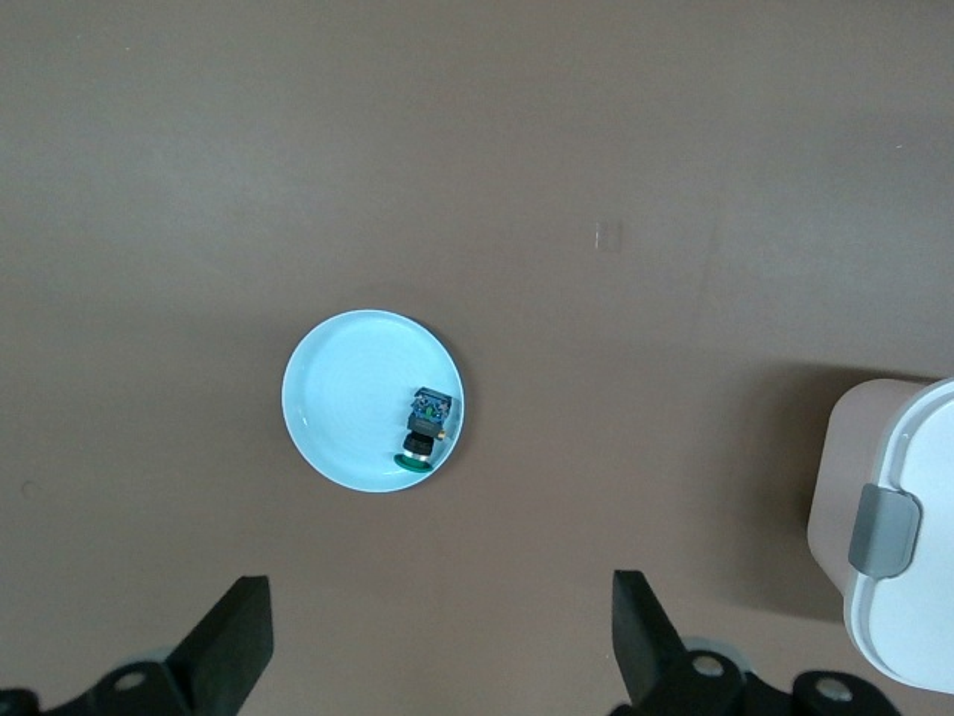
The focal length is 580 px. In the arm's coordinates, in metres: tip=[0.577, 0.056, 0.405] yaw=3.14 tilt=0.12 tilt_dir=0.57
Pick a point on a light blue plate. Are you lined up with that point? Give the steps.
Light blue plate: pixel (355, 372)
Where the gripper would land: (515, 362)
Error right in the picture ≈ -0.163 m
Error up in the picture ≈ -0.008 m
Picture right, in the arm's axes = (cos(yaw), sin(yaw)) = (cos(3.14), sin(3.14)) = (-1.000, 0.002)
Picture up, in the arm's axes = (-sin(yaw), cos(yaw)) = (-0.002, -1.000)
Move = error right · picture right + error up · picture up = -0.163 · (-1.000, 0.002) + (-0.008) · (-0.002, -1.000) = (0.163, 0.008) m
New position = tip + move = (0.577, 0.056) + (0.163, 0.008) = (0.740, 0.064) m
Distance to move = √(0.163² + 0.008²) = 0.163 m
Lined up (within 0.02 m)? 0.163 ≥ 0.02, so no
